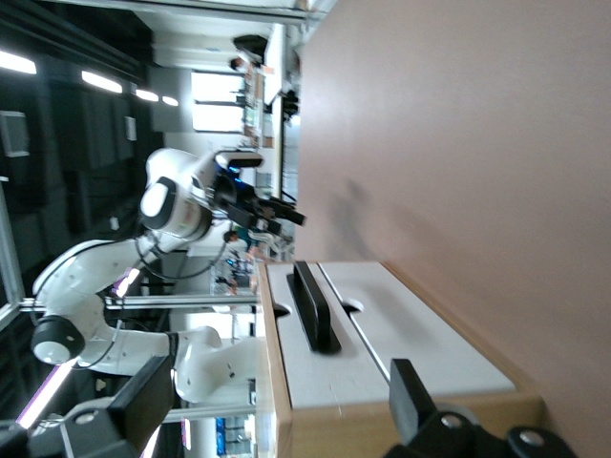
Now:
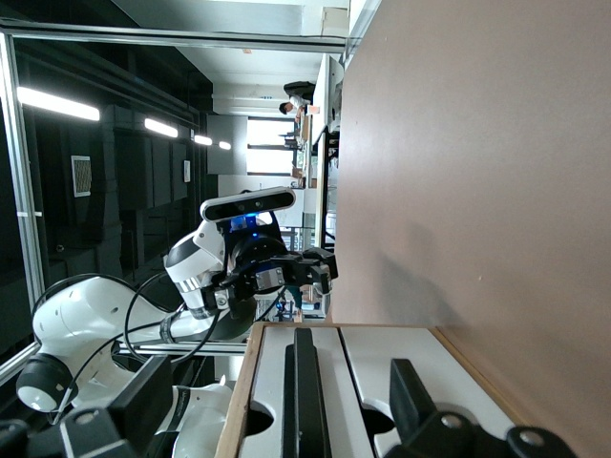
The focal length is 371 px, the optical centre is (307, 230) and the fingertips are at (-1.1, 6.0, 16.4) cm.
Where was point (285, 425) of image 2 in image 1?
[301, 312]
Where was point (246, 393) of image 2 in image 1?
[270, 299]
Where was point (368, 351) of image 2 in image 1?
[341, 276]
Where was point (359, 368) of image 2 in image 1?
[336, 284]
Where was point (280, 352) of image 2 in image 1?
[283, 278]
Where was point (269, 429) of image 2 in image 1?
[290, 315]
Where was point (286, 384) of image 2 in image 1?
[293, 294]
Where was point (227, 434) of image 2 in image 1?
[267, 318]
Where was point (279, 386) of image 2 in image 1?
[288, 296]
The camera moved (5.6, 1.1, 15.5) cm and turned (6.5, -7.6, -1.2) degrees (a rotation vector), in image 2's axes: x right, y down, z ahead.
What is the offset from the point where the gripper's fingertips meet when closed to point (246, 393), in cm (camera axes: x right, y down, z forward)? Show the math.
Match in image 1: (270, 299)
Lens distortion: small
Without the rotation = (270, 299) rotated by (-6.5, 7.6, 1.2) degrees = (317, 343)
Disparity in x = 317 - 246 = 71 px
Pixels from centre = 317 - 307 = 10 px
Depth = (focal length * move right - pixels from centre * move ahead) / disparity = (371 * 5.6 - 10 * 15.5) / 71 = (2077.6 - 155) / 71 = 1922.6 / 71 = 27.1 cm
Right of the camera ~ -4.5 cm
Down from the camera ~ 12.0 cm
From the fingertips = (right, down, depth) - fingertips = (-4.5, 12.0, 27.1) - (-1.1, 6.0, 16.4) = (-3.4, 6.0, 10.7) cm
Between the fingers? no
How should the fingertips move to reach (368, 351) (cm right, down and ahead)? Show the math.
Match in image 1: (341, 276)
Lens distortion: small
Without the rotation = (341, 276) rotated by (-6.5, 7.6, 1.2) degrees = (391, 322)
Disparity in y = 322 - 351 = -29 px
Pixels from centre = 322 - 230 = 92 px
Depth = (focal length * move down - pixels from centre * move ahead) / disparity = (371 * 1.1 - 92 * 15.5) / (-29) = (408.1 - 1426) / (-29) = -1017.9 / (-29) = 35.1 cm
Right of the camera = (x - centre x) * depth / focal length = (368 - 307) * 35.1 / 371 = 5.8 cm
Down from the camera = (y - centre y) * depth / focal length = (351 - 230) * 35.1 / 371 = 11.4 cm
From the fingertips = (right, down, depth) - fingertips = (5.8, 11.4, 35.1) - (-1.1, 6.0, 16.4) = (6.9, 5.4, 18.7) cm
Between the fingers? no
